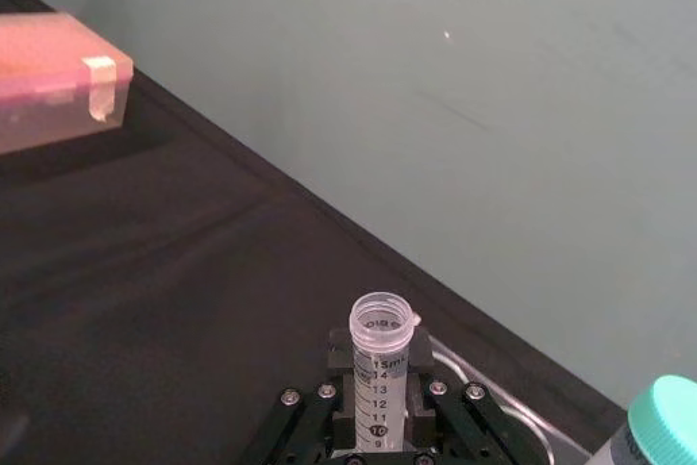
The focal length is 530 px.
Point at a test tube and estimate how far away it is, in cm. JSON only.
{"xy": [381, 315], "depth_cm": 14.8}
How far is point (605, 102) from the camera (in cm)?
60.5
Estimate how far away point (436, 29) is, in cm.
68.7
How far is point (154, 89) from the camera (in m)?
0.45
